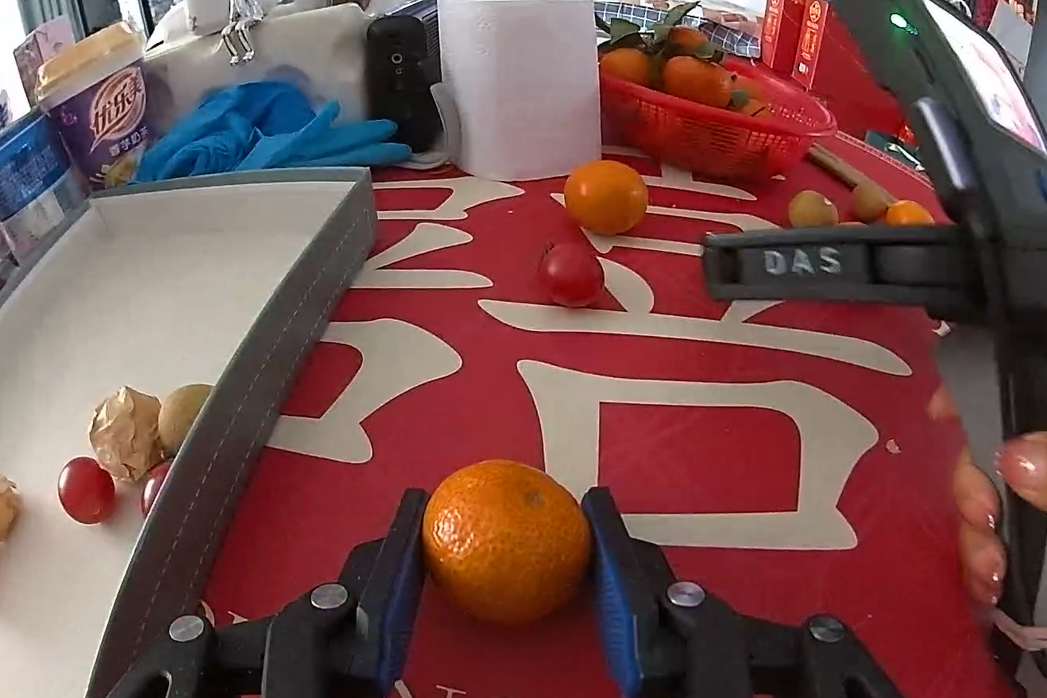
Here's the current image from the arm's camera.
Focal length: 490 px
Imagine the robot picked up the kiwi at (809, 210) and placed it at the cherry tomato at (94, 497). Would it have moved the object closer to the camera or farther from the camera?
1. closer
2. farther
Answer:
1. closer
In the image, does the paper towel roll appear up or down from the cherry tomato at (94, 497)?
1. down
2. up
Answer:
2. up
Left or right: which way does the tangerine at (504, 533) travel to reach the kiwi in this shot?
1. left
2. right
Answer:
2. right
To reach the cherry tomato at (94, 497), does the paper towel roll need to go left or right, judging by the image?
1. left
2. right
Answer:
1. left
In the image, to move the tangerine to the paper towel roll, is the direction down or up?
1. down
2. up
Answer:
2. up
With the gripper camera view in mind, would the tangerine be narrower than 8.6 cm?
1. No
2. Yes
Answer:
2. Yes
